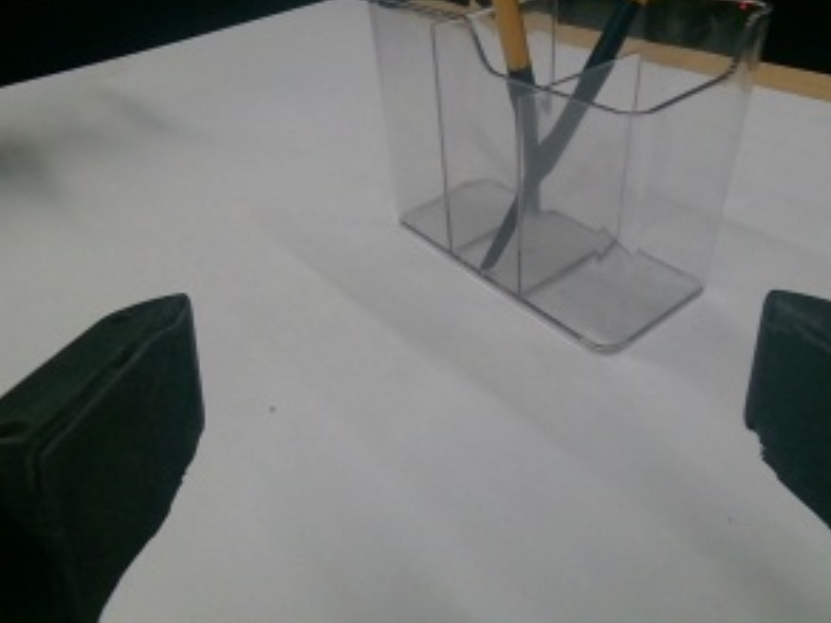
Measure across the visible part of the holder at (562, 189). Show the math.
Actual span ≈ 12.7 cm
Edges: (391, 135), (727, 182)
Apparent span = √((727 - 391)² + (182 - 135)²) = 339 px
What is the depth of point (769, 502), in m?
0.162
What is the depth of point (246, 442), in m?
0.192
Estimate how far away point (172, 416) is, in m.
0.081
